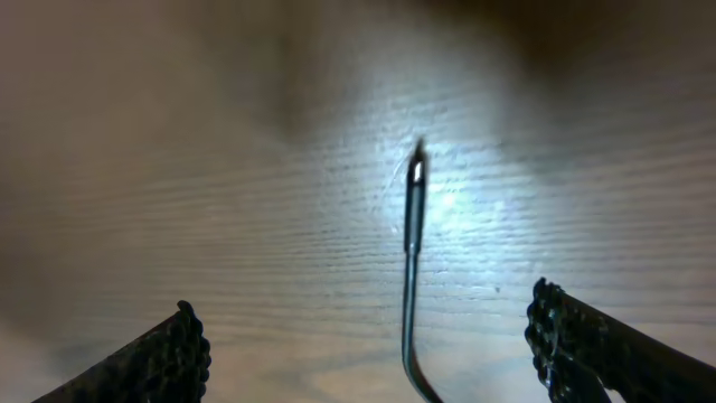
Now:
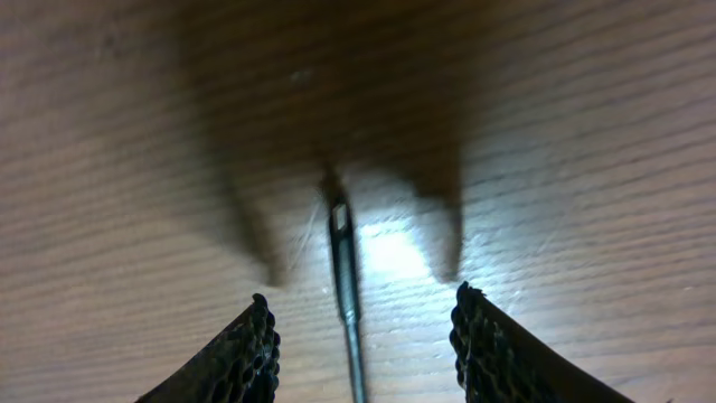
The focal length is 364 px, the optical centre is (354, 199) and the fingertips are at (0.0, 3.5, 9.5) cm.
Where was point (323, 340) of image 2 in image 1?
[386, 271]
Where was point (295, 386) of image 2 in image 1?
[358, 308]
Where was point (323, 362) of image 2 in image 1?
[383, 290]
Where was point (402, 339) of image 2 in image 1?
[446, 280]
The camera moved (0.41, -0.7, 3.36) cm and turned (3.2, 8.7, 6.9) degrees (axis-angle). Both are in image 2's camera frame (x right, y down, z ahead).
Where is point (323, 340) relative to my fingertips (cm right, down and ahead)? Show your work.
Same point in image 1: (386, 271)
Lens distortion: small
Corrected for the turn = (386, 271) rotated by (-3.2, -8.7, -6.9) degrees = (341, 291)
Parallax in y = 291 - 340 = -49 px
Pixels from centre = 291 - 199 = 92 px
Depth = (focal length * move down - pixels from centre * move ahead) / parallax = (364 * (-0.7) - 92 * 3.36) / (-49) = (-254.8 - 309.12) / (-49) = -563.92 / (-49) = 11.5 cm
Right of the camera = (x - centre x) * depth / focal length = (323 - 354) * 11.5 / 364 = -1.0 cm
Down from the camera = (y - centre y) * depth / focal length = (340 - 199) * 11.5 / 364 = 4.5 cm
From the fingertips = (right, down, depth) - fingertips = (-1.0, 4.5, 11.5) - (0.0, 3.5, 9.5) = (-1.0, 1.0, 2.0) cm
Is that point where the fingertips would close? maybe
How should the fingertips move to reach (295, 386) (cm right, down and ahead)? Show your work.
Same point in image 1: (358, 308)
Lens distortion: small
Corrected for the turn = (358, 308) rotated by (-3.2, -8.7, -6.9) degrees = (317, 333)
Parallax in y = 333 - 386 = -53 px
Pixels from centre = 333 - 199 = 134 px
Depth = (focal length * move down - pixels from centre * move ahead) / parallax = (364 * (-0.7) - 134 * 3.36) / (-53) = (-254.8 - 450.24) / (-53) = -705.04 / (-53) = 13.3 cm
Right of the camera = (x - centre x) * depth / focal length = (295 - 354) * 13.3 / 364 = -2.2 cm
Down from the camera = (y - centre y) * depth / focal length = (386 - 199) * 13.3 / 364 = 6.8 cm
From the fingertips = (right, down, depth) - fingertips = (-2.2, 6.8, 13.3) - (0.0, 3.5, 9.5) = (-2.2, 3.3, 3.8) cm
Is that point where the fingertips would close? no
